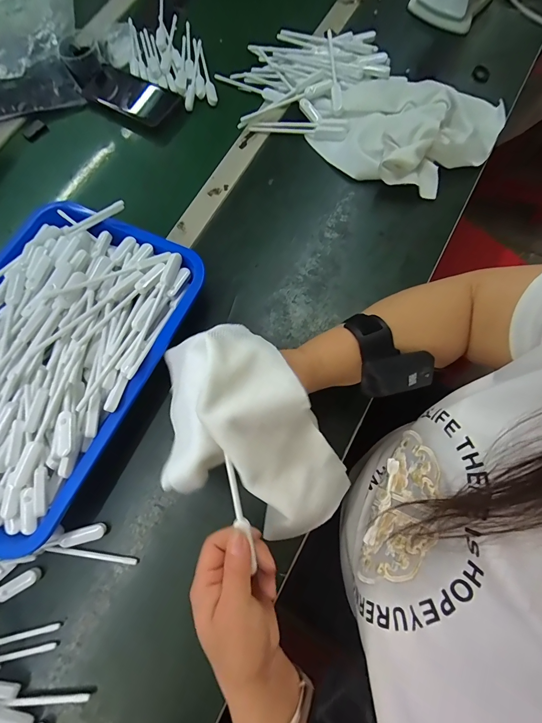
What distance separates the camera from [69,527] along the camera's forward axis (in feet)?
1.160

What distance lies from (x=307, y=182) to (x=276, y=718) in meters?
0.568

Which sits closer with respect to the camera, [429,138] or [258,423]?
[258,423]

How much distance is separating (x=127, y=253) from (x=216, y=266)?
108mm

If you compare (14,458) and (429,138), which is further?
(429,138)

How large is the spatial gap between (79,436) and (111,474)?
78 millimetres

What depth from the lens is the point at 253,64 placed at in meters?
0.528

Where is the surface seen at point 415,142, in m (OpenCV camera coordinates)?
(0.184, -0.280, 0.421)

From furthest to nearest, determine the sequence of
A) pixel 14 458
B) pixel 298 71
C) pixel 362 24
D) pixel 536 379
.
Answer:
pixel 362 24, pixel 298 71, pixel 14 458, pixel 536 379

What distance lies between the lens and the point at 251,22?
58.6 cm

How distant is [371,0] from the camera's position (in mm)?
558

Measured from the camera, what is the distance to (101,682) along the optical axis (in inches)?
12.37

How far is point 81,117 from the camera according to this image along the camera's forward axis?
54.8 centimetres

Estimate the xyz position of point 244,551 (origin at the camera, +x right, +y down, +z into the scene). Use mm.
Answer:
(-21, 152, 263)

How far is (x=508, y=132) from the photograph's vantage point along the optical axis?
94.4cm

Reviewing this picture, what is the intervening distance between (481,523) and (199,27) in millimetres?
829

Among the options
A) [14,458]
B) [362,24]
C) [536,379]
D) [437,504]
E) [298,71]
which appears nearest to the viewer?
[536,379]

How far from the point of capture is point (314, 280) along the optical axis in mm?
421

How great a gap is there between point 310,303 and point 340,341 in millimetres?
113

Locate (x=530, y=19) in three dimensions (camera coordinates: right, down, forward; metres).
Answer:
(0.408, -0.536, 0.517)

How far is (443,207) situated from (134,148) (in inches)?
18.42

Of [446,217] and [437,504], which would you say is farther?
[446,217]

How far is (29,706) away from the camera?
0.307 metres
